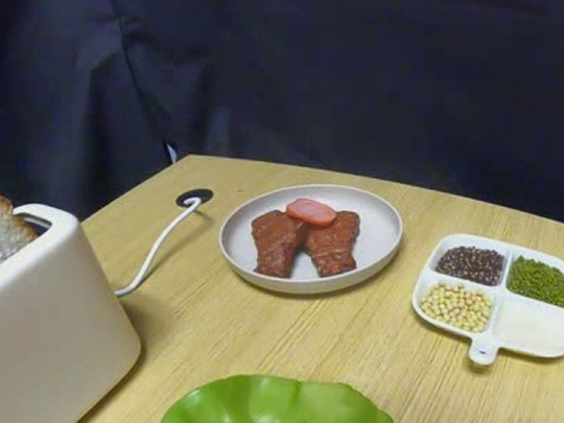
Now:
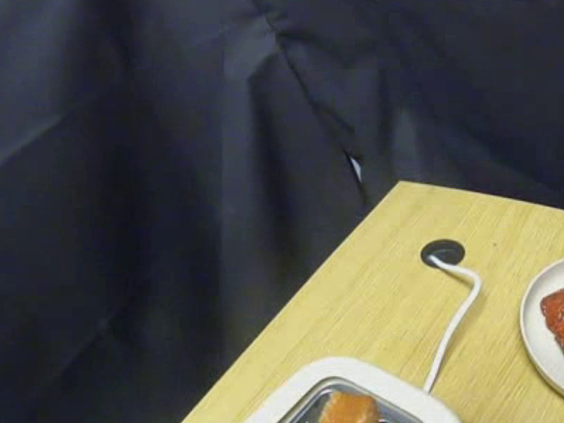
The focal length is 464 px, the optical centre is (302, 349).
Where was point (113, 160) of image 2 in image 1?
out of view
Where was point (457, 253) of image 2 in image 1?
[206, 197]
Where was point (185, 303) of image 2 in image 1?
hidden
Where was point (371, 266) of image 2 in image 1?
[135, 208]
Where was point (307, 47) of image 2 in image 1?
[145, 47]
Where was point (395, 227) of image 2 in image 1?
[167, 183]
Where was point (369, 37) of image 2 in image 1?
[199, 37]
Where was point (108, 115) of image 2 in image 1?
out of view
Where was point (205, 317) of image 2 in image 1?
hidden
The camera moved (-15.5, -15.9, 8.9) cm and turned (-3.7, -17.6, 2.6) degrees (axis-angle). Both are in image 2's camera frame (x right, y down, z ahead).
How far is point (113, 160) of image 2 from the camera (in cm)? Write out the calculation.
In image 1: out of view, so can't triangulate
Estimated depth ~ 74.1 cm
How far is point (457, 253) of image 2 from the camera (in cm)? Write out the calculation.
In image 1: (206, 197)
Lens distortion: too large to triangulate
Estimated depth ~ 55.8 cm
